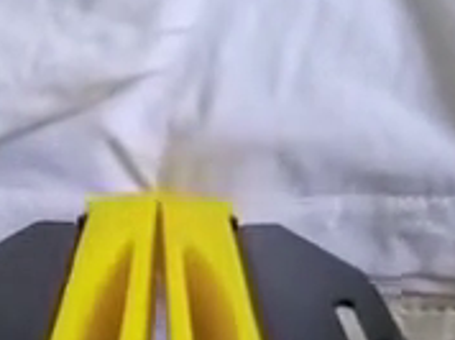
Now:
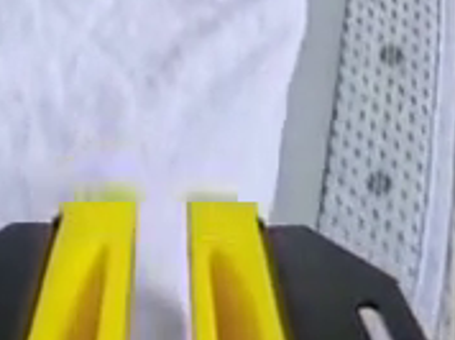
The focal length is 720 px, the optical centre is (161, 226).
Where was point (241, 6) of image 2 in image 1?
out of view
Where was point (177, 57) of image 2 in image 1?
out of view
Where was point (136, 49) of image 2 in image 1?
out of view
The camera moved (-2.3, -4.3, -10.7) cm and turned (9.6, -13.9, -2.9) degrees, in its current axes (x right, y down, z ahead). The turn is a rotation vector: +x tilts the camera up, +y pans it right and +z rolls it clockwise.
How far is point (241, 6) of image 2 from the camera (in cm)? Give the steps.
Same point in image 1: out of view, so can't triangulate
Depth by eye ≈ 39.6 cm
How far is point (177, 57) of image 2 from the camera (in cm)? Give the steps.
Same point in image 1: out of view, so can't triangulate
Depth by eye ≈ 40.1 cm
